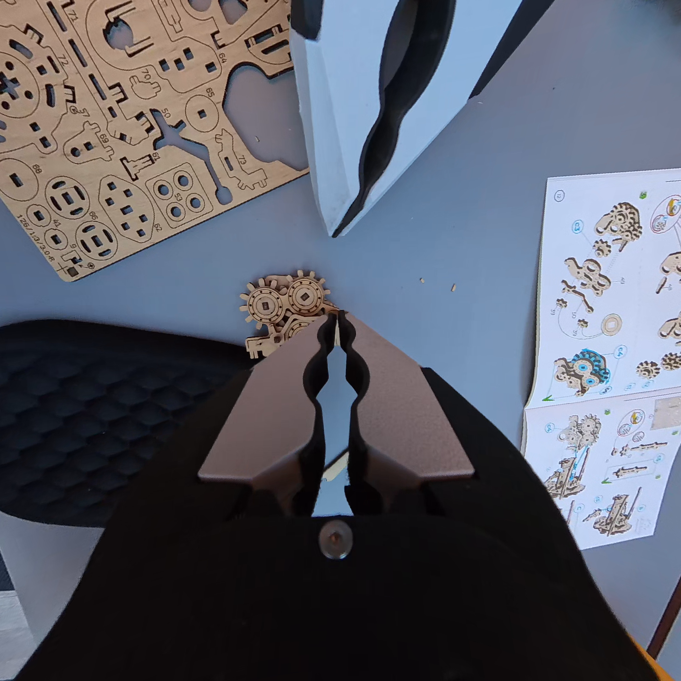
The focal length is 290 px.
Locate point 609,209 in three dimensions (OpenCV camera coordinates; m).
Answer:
(0.166, -0.081, 0.177)

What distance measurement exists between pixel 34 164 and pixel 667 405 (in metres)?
0.429

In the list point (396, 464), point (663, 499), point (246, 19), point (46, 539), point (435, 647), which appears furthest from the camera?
point (663, 499)

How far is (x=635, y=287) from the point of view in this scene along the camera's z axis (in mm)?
190

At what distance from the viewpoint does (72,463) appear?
6.38 inches

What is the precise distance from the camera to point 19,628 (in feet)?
3.701

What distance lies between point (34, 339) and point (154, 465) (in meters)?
0.137

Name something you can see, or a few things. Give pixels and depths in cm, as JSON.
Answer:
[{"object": "laser-cut wooden part sheet", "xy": [110, 129], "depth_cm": 13.6}, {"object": "open instruction booklet", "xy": [608, 331], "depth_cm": 19.5}]

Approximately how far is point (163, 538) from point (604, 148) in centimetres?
26.5

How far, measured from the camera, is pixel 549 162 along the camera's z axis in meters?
0.166

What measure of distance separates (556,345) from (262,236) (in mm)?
202

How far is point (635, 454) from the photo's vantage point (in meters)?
0.233

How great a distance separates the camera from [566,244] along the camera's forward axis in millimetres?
179

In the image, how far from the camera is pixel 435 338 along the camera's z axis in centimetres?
18.7

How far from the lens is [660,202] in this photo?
17.9 centimetres

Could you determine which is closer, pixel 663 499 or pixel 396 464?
pixel 396 464

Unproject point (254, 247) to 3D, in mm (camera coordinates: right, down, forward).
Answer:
(-48, -52, 159)

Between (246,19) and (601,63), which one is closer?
(246,19)
